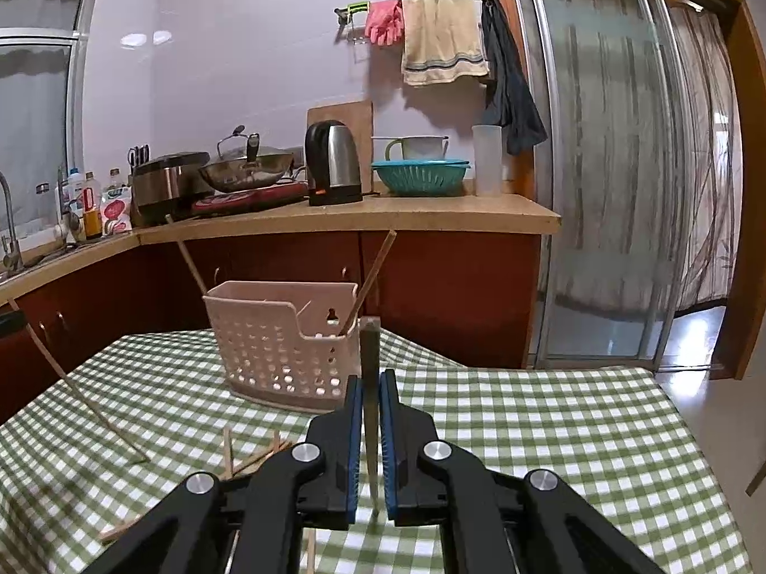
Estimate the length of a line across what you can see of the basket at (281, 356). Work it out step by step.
Physical size ≈ 15.6 cm
Opposite edges: (280, 407), (282, 282)
Apparent size = √((282 − 280)² + (407 − 282)²) = 125 px
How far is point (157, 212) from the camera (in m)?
0.964
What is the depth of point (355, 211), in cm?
68.9
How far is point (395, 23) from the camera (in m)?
0.872
